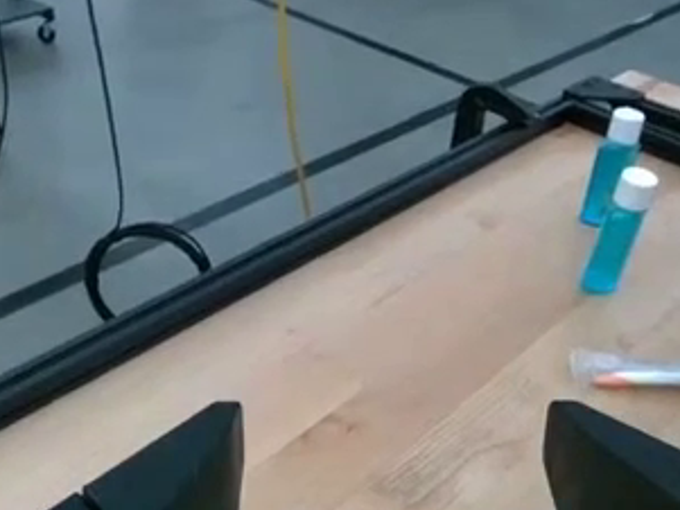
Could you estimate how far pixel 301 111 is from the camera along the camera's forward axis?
2.82m

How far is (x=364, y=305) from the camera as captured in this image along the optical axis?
502 mm

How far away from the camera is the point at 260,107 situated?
9.250ft

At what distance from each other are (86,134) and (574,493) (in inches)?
106.58

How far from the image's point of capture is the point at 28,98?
9.218 ft

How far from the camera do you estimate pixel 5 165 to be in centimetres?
239.8

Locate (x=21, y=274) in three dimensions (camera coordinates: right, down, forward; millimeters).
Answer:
(-858, 53, 1948)

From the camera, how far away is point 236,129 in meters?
2.67

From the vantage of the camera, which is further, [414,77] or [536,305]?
[414,77]

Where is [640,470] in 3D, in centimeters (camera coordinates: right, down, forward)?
(3.3, 2.4, 8.0)

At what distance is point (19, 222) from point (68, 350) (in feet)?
6.23

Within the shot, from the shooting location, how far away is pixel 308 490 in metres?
0.38

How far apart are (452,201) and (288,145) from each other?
6.642 ft

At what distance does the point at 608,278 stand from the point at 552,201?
0.395 ft

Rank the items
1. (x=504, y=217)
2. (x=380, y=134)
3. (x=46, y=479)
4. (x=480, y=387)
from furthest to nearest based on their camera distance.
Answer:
(x=380, y=134) > (x=504, y=217) > (x=480, y=387) > (x=46, y=479)

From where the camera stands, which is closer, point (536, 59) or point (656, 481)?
point (656, 481)

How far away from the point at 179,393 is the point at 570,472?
359 millimetres

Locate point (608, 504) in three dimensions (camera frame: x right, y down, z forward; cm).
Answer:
(3.2, 3.0, 8.5)

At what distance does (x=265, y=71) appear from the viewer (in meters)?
3.10

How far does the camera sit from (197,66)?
3.12 m

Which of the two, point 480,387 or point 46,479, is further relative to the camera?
point 480,387

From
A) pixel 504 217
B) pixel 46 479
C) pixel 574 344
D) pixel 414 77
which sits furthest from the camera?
pixel 414 77

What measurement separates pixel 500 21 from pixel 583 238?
3.39 m
